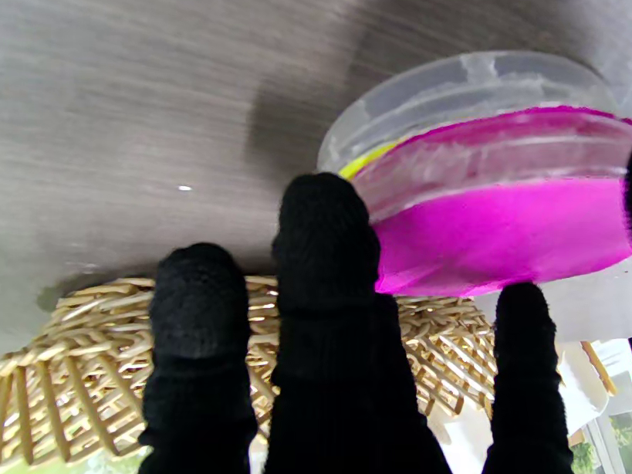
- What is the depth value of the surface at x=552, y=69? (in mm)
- 88 mm
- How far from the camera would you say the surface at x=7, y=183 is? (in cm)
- 13.0 cm
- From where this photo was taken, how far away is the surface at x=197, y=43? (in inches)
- 3.4 in
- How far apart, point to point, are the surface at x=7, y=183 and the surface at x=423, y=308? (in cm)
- 19.0 cm
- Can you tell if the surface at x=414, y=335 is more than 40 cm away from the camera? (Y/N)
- N
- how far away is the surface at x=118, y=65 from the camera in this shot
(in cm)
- 9.2 cm
